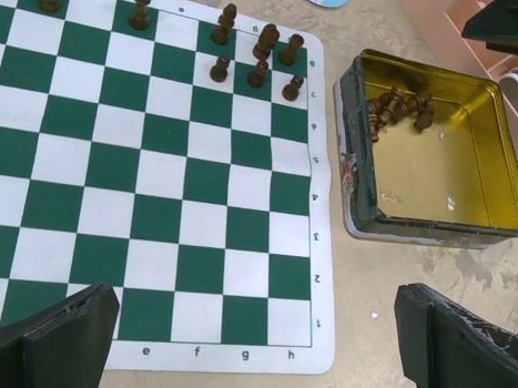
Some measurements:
jaw tip to the board near 81,167 distance: 26.6cm
